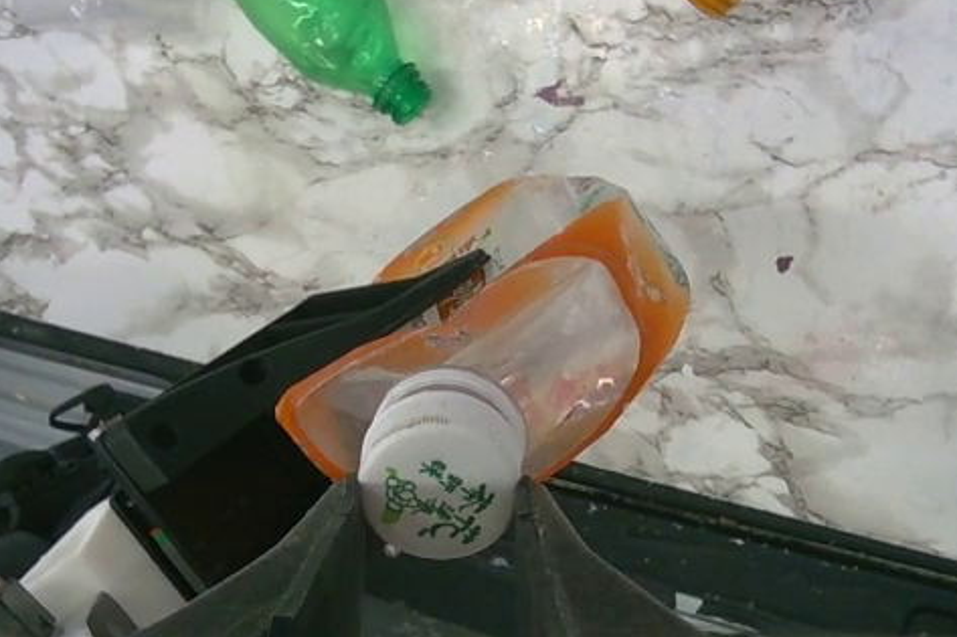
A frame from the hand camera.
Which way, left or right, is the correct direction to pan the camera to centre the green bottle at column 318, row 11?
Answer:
left
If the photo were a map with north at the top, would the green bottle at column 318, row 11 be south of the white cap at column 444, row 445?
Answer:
no
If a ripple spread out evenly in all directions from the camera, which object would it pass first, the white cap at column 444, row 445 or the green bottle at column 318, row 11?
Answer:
the white cap
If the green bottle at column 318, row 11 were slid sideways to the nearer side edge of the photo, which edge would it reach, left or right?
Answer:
left
